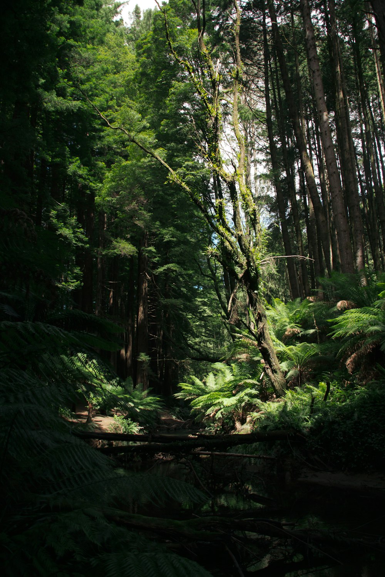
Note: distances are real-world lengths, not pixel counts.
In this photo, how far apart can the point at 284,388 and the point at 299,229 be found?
9.45 meters

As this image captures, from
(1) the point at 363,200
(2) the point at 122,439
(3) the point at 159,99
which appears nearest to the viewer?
(2) the point at 122,439

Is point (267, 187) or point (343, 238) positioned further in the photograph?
point (267, 187)

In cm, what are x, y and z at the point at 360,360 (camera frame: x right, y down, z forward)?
(304, 130, 637)

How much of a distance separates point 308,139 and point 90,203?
1192 centimetres

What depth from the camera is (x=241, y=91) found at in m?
8.58

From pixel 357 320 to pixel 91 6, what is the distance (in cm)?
1921

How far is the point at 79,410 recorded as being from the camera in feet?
43.0

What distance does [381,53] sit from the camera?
24.2 ft

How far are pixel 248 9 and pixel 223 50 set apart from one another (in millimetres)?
1656

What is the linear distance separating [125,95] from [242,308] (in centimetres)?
1449

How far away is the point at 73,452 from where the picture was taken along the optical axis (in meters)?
1.85

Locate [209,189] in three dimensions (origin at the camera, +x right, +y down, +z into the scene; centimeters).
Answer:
(70, -407, 1445)

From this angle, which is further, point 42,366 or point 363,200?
point 363,200

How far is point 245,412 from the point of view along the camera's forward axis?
7.73 meters

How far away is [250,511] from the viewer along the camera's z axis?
313 cm

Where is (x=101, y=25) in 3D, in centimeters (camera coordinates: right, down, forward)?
(-464, -1336, 1784)

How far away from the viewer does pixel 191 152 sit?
14891 mm

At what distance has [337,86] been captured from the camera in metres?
11.5

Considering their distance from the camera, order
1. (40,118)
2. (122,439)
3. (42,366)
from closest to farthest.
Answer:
(42,366) < (122,439) < (40,118)

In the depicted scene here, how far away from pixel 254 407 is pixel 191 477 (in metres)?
3.57

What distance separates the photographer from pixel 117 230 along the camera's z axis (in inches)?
618

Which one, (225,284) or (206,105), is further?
(225,284)
